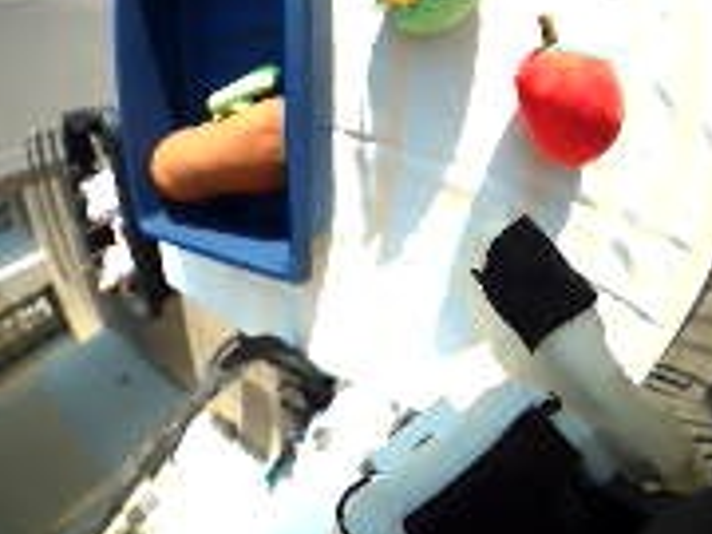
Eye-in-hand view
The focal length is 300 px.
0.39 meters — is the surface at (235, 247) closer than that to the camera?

yes

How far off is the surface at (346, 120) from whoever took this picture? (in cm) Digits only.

25.7

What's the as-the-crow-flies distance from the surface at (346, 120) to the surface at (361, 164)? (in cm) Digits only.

4.4

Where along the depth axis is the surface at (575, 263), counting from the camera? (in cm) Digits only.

24.0

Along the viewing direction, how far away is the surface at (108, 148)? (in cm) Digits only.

40.8

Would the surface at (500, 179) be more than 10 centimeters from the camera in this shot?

yes

